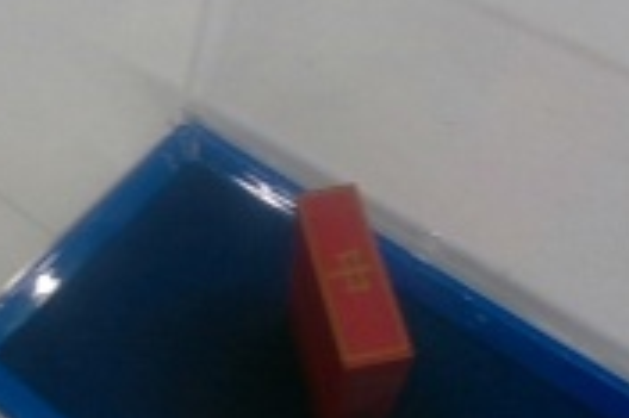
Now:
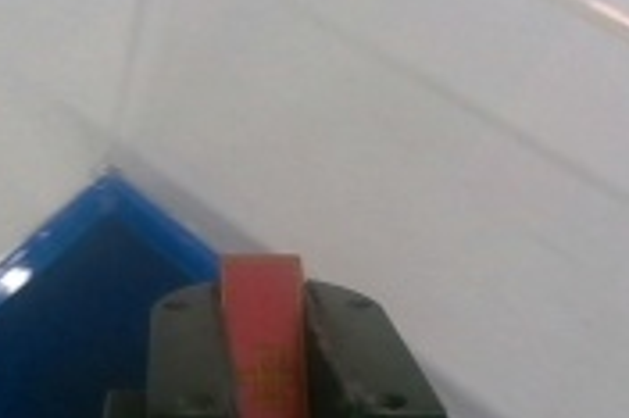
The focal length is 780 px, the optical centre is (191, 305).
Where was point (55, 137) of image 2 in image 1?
[120, 94]
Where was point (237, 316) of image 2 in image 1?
moved
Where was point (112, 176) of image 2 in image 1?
[189, 123]
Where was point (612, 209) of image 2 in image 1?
out of view
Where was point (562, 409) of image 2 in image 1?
out of view
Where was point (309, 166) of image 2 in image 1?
[382, 103]
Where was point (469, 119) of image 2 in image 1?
[543, 45]
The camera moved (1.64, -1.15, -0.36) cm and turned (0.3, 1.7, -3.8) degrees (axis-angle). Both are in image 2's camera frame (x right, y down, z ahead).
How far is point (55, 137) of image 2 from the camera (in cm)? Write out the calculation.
Match in image 1: (120, 94)
Lens distortion: small
Without the rotation = (120, 94) rotated by (-0.3, -1.7, 3.8) degrees = (111, 93)
Parallax in x = 111 - 55 = 56 px
Pixels from centre = 111 - 191 = -80 px
Depth = (focal length * move right - pixels from centre * move ahead) / parallax = (780 * 1.64 - (-80) * (-0.36)) / 56 = (1279.2 - 28.8) / 56 = 1250.4 / 56 = 22.3 cm
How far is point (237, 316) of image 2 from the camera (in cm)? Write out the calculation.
Match in image 1: it moved, so can't triangulate
Depth ~ 10.4 cm
